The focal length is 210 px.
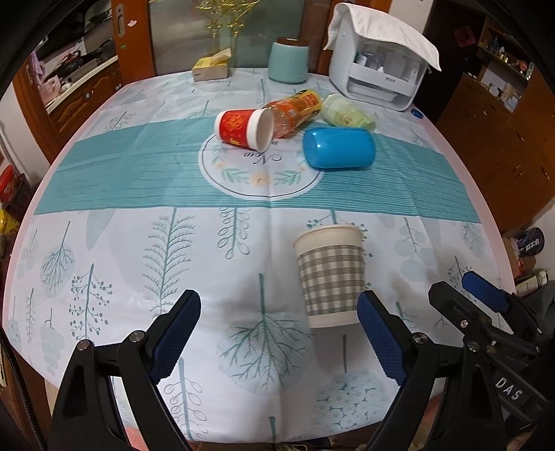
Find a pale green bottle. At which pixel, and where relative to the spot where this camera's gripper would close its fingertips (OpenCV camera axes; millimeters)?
(345,111), offset (129, -264, 202)

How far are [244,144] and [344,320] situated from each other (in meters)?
0.267

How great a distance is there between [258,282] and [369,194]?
8.39 inches

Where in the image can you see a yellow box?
(212, 68)

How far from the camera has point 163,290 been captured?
199 mm

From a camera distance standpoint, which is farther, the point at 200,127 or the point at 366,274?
the point at 200,127

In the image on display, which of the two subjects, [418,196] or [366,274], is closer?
[366,274]

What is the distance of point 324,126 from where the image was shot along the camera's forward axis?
38.3cm

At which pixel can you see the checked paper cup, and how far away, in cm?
[330,274], 17.0 cm

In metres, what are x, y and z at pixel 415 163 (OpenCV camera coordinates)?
(0.301, -0.156, 0.370)

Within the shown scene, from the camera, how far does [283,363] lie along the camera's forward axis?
179mm

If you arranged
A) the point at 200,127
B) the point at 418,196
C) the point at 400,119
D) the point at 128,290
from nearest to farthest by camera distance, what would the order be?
the point at 128,290 → the point at 418,196 → the point at 200,127 → the point at 400,119

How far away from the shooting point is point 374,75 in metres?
0.390

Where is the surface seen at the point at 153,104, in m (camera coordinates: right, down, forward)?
(-0.304, -0.325, 0.391)

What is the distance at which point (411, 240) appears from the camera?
0.880 ft

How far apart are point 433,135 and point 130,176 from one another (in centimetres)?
78.3

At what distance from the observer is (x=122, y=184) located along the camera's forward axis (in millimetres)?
264

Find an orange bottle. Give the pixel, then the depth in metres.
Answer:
(295, 109), 0.308 metres

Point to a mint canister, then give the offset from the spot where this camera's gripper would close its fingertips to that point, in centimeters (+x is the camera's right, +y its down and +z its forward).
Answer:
(289,61), offset (3.4, -49.1, 29.1)

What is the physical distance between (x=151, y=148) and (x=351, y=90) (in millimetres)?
521

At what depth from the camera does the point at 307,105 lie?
32.8 cm

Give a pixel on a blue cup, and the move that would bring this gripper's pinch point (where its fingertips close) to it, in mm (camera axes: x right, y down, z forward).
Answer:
(338, 147), offset (89, -159, 146)

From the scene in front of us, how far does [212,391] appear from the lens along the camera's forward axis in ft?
0.520
